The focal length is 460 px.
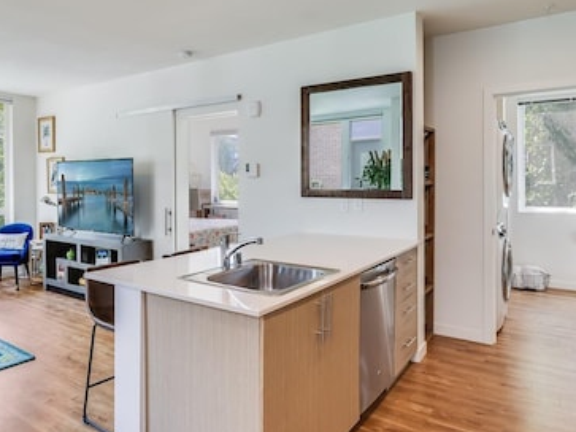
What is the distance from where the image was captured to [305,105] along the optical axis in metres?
3.61

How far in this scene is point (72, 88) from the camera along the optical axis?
17.8 ft

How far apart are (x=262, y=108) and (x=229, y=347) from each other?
2644 millimetres

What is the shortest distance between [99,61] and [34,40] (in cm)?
74

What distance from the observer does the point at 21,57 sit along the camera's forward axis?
3992 mm

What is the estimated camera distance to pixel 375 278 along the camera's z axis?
2497 mm

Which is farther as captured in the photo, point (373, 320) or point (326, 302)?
point (373, 320)

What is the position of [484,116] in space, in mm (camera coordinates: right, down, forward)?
(1482, -764, 3585)

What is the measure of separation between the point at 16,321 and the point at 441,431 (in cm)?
358

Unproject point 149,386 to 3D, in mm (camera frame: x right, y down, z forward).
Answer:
(-583, 710, 1904)

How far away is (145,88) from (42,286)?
2702 millimetres

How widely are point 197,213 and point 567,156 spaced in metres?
4.72

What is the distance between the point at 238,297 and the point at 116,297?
25.3 inches

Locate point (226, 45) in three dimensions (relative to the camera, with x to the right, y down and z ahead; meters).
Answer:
(-0.54, -1.46, 3.79)

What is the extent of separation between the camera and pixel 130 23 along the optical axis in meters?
3.18

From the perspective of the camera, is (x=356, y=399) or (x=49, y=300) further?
(x=49, y=300)

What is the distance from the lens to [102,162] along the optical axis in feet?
15.8

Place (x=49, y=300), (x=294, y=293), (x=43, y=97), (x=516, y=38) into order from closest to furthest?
(x=294, y=293) < (x=516, y=38) < (x=49, y=300) < (x=43, y=97)

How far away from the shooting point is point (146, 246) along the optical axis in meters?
4.83

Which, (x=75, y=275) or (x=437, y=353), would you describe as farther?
(x=75, y=275)

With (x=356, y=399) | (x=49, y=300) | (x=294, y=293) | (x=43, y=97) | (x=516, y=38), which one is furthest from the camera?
(x=43, y=97)

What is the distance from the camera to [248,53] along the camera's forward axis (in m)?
3.96

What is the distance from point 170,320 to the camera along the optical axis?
5.96 feet
